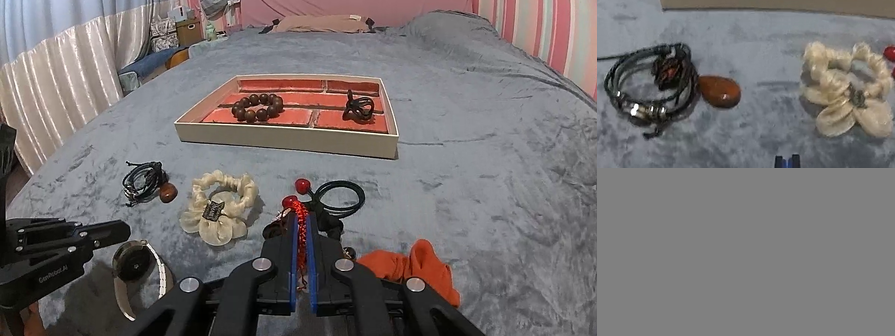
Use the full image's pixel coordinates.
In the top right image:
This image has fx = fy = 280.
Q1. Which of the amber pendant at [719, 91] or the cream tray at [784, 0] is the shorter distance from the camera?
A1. Closer: the amber pendant

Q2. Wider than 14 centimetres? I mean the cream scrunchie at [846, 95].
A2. No.

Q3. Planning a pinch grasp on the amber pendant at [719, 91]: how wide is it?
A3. Looks like 3.0 centimetres.

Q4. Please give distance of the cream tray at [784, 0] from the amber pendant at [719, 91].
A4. Somewhere around 12.9 centimetres.

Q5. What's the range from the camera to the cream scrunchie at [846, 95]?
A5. It's roughly 18.7 centimetres from the lens.

